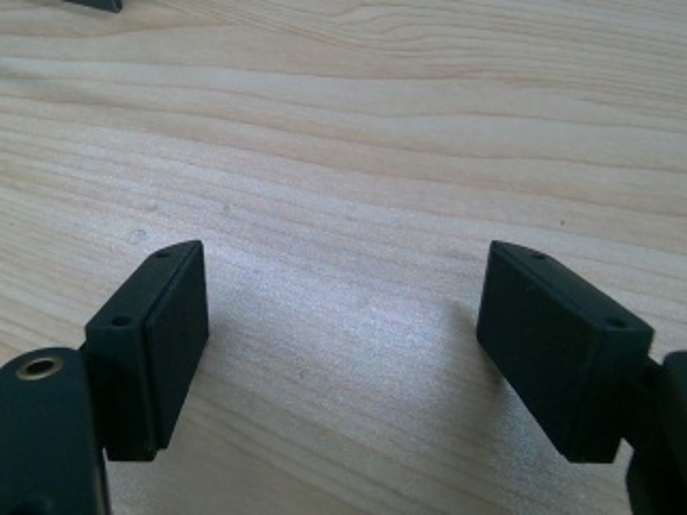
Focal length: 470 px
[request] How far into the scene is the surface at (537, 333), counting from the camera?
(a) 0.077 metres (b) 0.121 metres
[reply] (a)
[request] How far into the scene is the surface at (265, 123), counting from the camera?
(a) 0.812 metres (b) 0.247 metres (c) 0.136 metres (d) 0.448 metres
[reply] (c)
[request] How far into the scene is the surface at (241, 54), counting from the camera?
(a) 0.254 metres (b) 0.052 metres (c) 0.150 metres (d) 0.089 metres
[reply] (c)
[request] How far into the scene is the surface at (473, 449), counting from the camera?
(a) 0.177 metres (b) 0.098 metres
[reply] (b)
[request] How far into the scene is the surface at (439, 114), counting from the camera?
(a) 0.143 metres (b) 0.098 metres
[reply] (a)
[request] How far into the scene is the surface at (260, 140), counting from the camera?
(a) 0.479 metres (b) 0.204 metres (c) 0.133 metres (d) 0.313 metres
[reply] (c)
